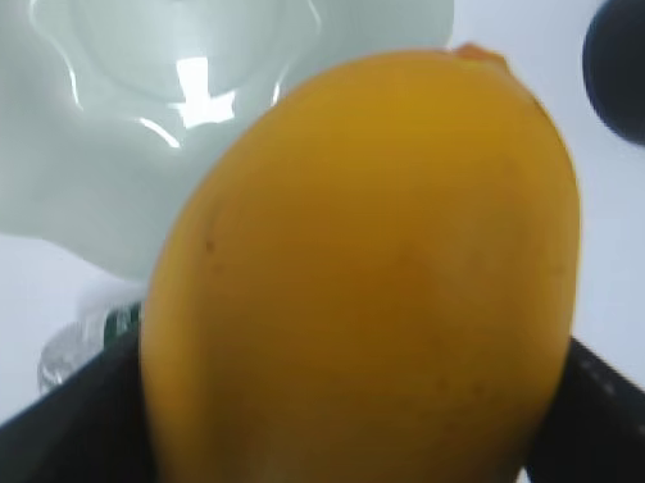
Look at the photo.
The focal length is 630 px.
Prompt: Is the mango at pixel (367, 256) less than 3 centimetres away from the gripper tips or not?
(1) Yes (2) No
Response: 2

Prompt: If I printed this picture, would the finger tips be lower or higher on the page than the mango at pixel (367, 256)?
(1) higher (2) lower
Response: 2

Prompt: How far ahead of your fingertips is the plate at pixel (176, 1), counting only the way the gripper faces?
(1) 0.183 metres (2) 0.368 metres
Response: 1

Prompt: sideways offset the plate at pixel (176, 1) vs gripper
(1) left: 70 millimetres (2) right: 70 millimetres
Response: 1

